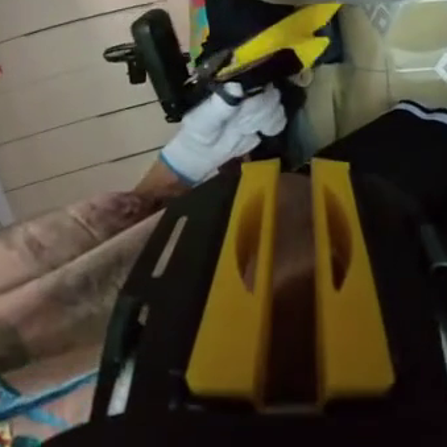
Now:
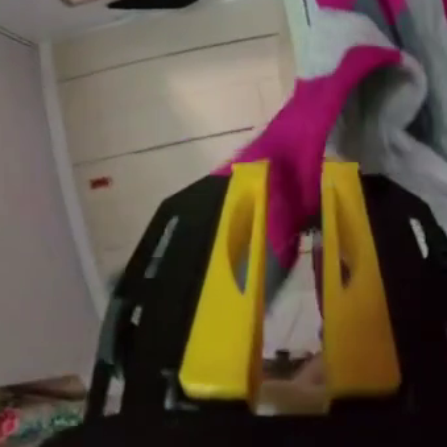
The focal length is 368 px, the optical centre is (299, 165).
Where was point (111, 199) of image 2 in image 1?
[0, 89]
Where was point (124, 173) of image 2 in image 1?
[13, 59]
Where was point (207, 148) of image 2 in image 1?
[101, 27]
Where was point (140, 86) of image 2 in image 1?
out of view
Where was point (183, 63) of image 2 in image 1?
out of view
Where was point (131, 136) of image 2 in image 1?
[20, 17]
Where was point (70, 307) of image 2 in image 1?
out of view
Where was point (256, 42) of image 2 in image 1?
out of view
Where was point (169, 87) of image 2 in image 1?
out of view
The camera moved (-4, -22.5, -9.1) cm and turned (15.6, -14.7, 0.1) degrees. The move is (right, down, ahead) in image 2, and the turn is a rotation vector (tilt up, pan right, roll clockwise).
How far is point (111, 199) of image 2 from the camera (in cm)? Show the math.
Same point in image 1: (0, 89)
Lens distortion: too large to triangulate
Estimated depth ~ 393.5 cm
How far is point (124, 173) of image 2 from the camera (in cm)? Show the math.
Same point in image 1: (13, 59)
Lens distortion: too large to triangulate
Estimated depth ~ 393.2 cm
